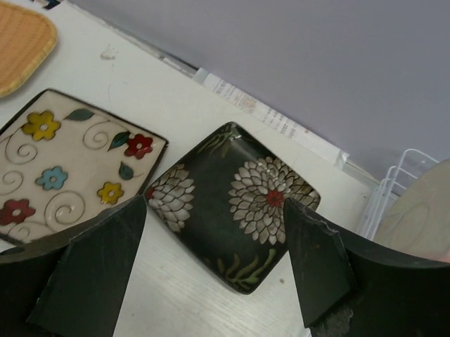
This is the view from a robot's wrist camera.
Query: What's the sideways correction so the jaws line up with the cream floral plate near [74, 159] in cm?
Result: left by 20.8
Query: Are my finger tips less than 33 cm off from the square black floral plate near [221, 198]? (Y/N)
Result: Y
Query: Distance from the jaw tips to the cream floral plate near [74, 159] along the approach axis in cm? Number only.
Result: 17.5
